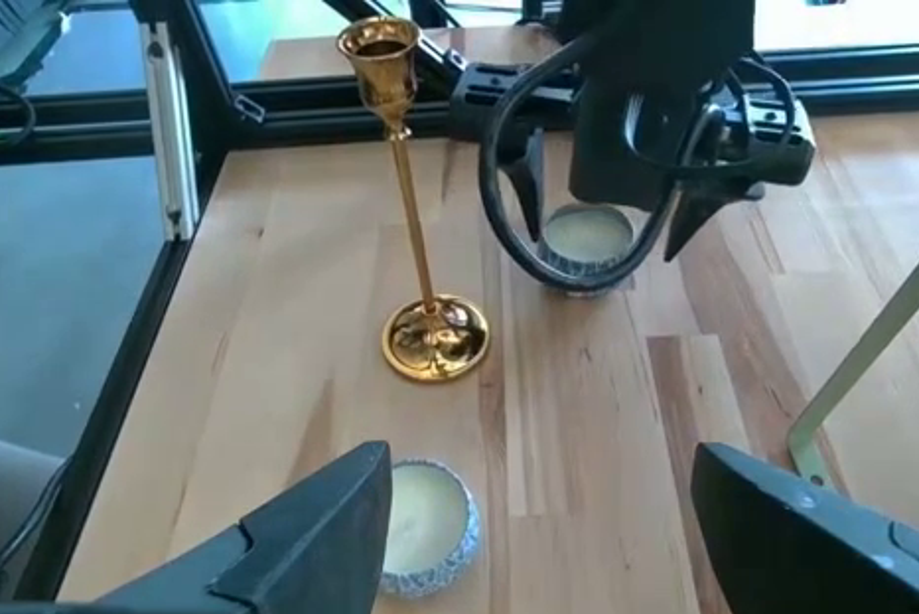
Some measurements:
Operator: Teleop check — nudging the hand 20 inches forward, would it still be short of the gold holder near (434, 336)?
Robot: no
Operator: The gold holder is on the left or the right of the end effector? Tell me briefly.
Robot: Left, I think.
